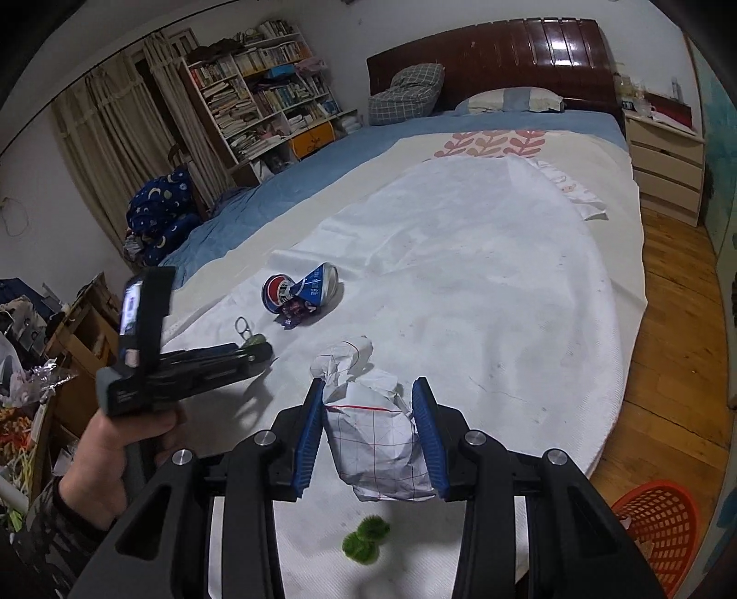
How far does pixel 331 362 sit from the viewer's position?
0.14 metres

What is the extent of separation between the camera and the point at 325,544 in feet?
0.47

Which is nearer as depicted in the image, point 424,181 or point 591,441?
point 591,441

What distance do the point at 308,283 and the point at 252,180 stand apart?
1.94 m

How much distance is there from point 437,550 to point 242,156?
2322mm

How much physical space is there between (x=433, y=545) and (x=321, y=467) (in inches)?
3.84

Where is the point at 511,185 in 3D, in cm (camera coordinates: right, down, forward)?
(26.1, -23.9, 43.4)

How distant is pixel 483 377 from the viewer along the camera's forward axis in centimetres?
19.7

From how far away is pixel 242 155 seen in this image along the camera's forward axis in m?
1.73

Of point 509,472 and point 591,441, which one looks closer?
point 509,472

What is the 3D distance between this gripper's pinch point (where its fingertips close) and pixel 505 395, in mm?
115

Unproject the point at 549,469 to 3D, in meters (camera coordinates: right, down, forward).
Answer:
(0.054, 0.046, 0.063)

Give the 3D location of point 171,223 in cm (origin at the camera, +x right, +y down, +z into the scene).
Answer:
(-125.1, -58.5, 140.7)

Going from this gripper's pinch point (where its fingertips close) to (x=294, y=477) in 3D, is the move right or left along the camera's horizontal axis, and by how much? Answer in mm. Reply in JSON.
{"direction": "left", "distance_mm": 22}

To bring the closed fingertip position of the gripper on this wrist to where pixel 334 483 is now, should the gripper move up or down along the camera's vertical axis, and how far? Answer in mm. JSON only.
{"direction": "down", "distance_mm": 80}

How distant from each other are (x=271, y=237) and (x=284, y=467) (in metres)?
0.68

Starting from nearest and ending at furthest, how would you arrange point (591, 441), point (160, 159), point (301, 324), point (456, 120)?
1. point (591, 441)
2. point (301, 324)
3. point (456, 120)
4. point (160, 159)

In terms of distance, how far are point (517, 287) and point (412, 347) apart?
12.2 cm

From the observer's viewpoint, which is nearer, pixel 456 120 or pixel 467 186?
pixel 467 186

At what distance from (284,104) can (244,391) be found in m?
2.56

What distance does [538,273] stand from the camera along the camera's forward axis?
25.0 centimetres

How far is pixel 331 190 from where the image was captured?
80.0cm

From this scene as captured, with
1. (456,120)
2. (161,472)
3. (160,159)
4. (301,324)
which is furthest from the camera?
(160,159)

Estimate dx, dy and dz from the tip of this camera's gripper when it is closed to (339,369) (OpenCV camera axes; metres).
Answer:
(-0.016, -0.010, 0.010)

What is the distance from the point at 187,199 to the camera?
142.6cm

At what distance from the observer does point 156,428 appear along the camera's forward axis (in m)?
0.16

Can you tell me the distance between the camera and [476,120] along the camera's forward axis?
39.82 inches
